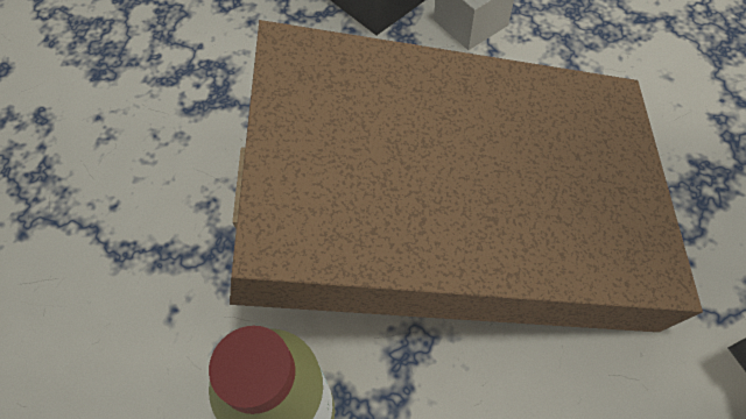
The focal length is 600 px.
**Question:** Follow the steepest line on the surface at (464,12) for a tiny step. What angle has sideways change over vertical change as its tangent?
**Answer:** 0°.

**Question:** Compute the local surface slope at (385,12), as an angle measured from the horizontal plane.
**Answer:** 90°.

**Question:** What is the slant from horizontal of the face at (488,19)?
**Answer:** 90°.

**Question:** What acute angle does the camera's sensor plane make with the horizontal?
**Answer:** 28°.

